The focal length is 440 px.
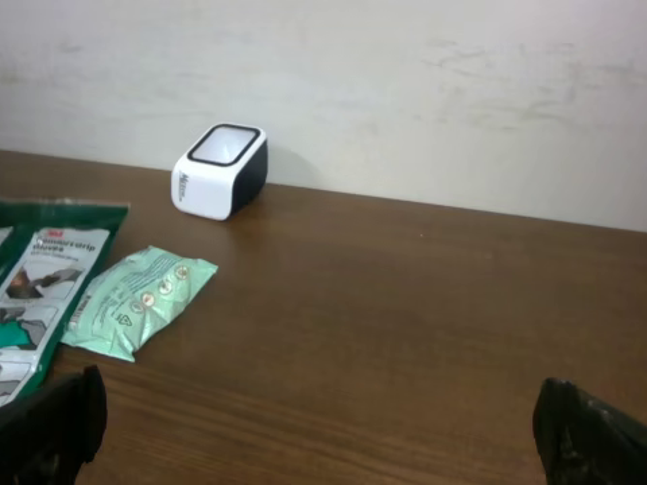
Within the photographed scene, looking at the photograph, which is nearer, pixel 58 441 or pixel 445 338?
pixel 58 441

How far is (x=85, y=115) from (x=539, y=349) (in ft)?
2.28

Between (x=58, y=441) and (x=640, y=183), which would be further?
(x=640, y=183)

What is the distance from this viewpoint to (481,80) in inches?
20.92

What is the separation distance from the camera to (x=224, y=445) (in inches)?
10.78

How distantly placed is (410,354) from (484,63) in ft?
1.21

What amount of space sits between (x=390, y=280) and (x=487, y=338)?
109mm

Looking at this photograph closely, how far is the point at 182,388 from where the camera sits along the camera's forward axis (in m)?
0.31

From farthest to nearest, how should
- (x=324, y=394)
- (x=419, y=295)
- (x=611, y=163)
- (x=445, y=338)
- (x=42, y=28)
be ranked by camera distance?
1. (x=42, y=28)
2. (x=611, y=163)
3. (x=419, y=295)
4. (x=445, y=338)
5. (x=324, y=394)

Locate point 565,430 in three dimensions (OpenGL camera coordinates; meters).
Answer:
(0.046, -0.036, -0.085)

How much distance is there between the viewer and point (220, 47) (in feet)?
1.90

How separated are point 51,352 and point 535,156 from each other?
22.16 inches

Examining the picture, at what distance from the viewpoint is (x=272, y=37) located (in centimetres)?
55.9

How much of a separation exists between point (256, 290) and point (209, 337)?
0.248 ft

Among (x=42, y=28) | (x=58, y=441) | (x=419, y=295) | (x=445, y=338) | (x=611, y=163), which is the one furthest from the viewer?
(x=42, y=28)

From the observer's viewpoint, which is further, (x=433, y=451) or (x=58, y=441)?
(x=433, y=451)

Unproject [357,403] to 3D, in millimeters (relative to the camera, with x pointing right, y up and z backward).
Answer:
(24, -114, -309)

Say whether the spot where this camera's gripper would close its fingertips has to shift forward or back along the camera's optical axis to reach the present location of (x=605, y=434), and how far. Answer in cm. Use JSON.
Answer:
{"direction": "back", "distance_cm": 2.1}

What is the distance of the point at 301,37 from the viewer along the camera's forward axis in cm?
55.1

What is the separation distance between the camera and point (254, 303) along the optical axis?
40.2 centimetres

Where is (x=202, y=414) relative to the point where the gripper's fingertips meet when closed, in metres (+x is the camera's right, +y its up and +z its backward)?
(-0.078, -0.082, -0.198)

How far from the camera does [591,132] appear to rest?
0.54 m

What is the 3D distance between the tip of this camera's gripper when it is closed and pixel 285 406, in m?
0.23

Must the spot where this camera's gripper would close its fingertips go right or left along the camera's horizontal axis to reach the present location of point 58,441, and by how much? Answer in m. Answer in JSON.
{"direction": "left", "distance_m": 0.047}

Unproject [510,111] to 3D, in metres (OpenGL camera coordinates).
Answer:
(0.229, 0.161, -0.542)

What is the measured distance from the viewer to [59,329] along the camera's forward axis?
32.3 cm

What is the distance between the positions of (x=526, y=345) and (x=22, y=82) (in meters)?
0.79
